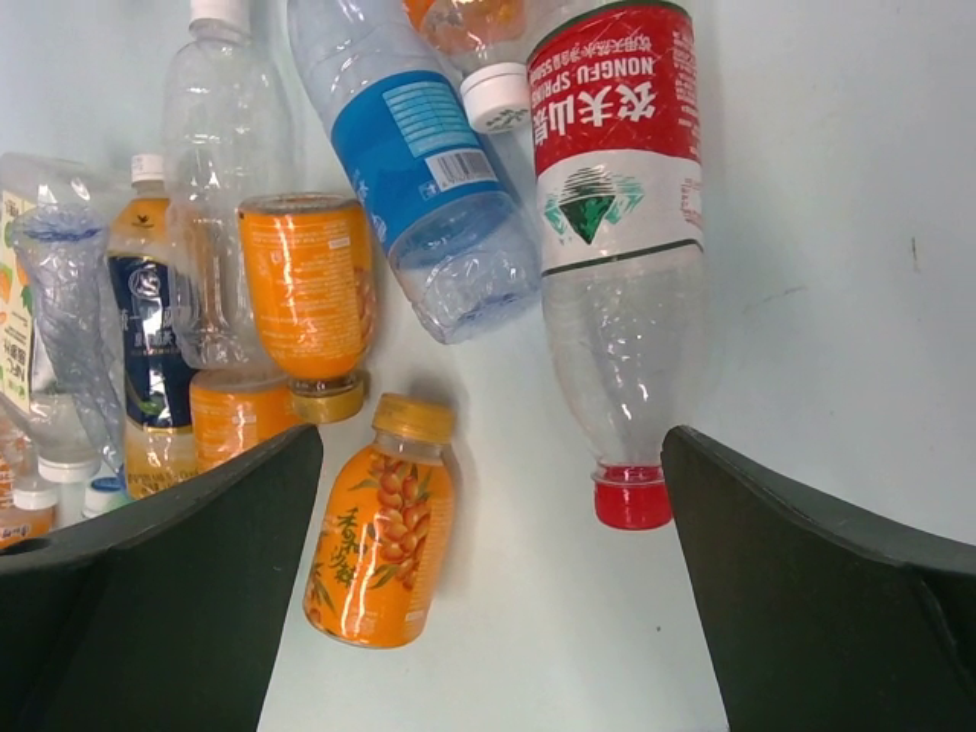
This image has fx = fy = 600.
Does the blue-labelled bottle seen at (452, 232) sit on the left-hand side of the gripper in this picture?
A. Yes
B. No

A. Yes

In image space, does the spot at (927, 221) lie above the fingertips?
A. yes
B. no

A. yes

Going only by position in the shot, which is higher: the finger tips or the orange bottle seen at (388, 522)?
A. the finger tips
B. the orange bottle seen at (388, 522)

A. the finger tips

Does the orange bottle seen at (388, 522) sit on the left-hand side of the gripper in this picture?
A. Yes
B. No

A. Yes

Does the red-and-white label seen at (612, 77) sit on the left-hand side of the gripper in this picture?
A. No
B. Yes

A. No

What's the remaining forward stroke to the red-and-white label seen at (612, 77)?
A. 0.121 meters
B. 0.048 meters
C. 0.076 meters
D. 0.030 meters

A. 0.121 meters

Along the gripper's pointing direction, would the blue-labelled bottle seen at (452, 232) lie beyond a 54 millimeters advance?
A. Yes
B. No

A. Yes

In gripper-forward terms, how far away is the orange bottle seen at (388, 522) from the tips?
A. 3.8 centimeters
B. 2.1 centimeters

A. 3.8 centimeters

